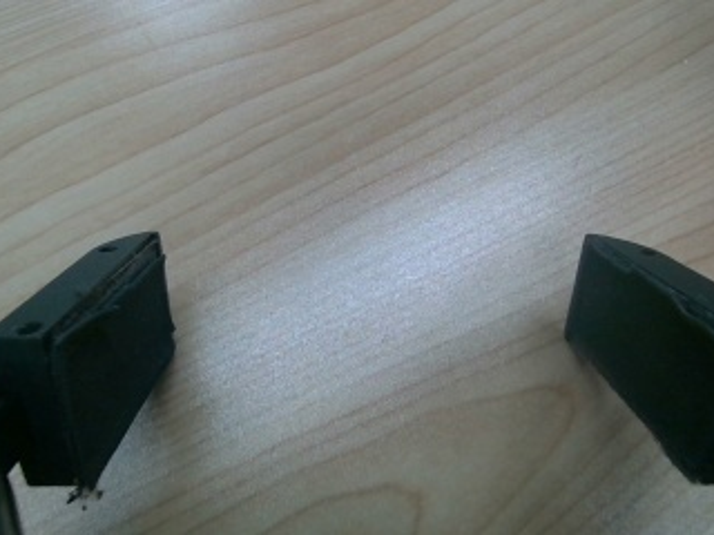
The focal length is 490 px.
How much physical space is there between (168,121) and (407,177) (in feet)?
0.20

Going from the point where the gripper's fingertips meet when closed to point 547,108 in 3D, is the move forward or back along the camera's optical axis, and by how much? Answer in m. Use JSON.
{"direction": "forward", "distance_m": 0.018}

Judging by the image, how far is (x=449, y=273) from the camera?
108 mm

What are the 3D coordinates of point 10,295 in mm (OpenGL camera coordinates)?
(-74, -6, -100)

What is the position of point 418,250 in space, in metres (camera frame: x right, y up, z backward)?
(0.014, 0.004, -0.110)

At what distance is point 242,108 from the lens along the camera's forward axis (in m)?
0.12

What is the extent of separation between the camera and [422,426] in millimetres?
94

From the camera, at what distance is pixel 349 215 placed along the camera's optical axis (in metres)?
0.11

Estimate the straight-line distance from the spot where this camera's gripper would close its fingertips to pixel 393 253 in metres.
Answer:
0.006

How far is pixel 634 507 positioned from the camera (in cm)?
9.0

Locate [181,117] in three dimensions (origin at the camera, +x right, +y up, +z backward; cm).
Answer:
(-4.5, 3.9, -12.2)

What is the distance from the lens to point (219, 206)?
0.368 feet

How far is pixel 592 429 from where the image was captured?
96mm

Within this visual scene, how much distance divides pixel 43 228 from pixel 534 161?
118mm

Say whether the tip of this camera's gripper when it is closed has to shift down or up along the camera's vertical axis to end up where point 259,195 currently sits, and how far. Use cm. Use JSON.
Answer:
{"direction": "up", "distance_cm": 1.9}

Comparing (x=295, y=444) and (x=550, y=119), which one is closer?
(x=295, y=444)

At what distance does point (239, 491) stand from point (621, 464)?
72mm

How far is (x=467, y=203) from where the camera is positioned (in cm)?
11.6

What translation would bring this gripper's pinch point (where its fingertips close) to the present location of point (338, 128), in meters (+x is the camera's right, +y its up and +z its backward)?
(-0.011, 0.038, -0.011)

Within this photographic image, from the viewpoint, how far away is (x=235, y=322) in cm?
10.1

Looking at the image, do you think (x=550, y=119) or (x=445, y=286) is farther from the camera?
(x=550, y=119)

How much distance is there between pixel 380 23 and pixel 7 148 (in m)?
0.10

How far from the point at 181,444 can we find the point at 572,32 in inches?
5.88

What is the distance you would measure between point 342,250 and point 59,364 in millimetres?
63

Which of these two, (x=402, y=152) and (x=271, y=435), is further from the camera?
(x=402, y=152)
